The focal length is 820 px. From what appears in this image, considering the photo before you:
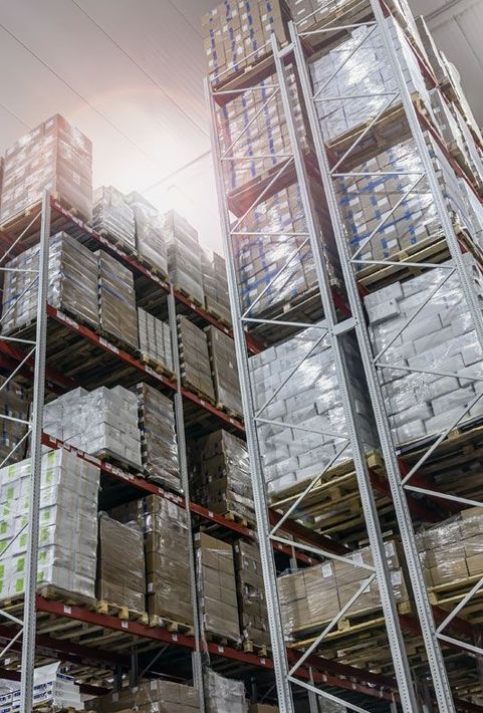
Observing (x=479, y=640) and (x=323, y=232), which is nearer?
(x=479, y=640)

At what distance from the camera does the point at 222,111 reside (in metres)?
9.81

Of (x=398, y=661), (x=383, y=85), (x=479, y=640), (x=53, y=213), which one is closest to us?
(x=398, y=661)

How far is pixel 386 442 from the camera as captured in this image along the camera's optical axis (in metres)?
6.33

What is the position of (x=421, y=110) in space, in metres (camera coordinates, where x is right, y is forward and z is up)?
(1.73, 7.89, 2.36)

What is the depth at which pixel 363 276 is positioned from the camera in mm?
7578

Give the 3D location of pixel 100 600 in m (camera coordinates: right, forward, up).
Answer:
(-1.32, 7.69, -2.28)

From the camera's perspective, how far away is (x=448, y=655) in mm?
8219

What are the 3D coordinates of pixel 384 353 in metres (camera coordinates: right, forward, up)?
(1.21, 6.96, 0.02)

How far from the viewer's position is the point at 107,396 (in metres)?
8.96

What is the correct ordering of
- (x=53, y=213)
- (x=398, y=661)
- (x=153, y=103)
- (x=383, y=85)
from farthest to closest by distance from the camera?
(x=153, y=103) > (x=53, y=213) > (x=383, y=85) > (x=398, y=661)

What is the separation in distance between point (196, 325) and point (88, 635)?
15.7 feet

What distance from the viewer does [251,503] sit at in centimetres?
1054

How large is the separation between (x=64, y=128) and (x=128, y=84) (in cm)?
218

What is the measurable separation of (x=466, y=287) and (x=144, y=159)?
8.52 meters

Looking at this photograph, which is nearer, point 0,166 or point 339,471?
point 339,471

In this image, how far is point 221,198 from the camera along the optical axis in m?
8.71

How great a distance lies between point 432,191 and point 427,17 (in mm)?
6848

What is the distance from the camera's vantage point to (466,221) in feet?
25.6

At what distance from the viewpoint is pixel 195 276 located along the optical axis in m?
12.0

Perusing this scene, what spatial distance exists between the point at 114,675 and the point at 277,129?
6471 millimetres

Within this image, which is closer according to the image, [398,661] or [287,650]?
[398,661]

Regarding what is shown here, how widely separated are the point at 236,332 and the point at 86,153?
443 cm
